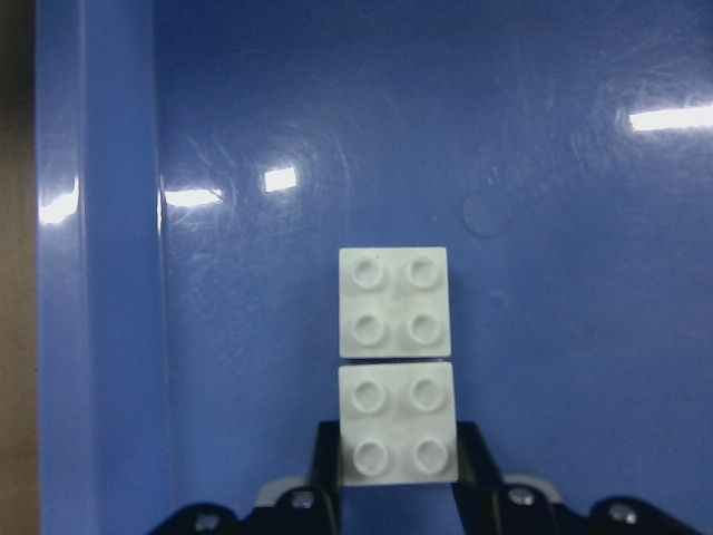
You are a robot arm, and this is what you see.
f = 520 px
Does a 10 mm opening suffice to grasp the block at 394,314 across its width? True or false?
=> false
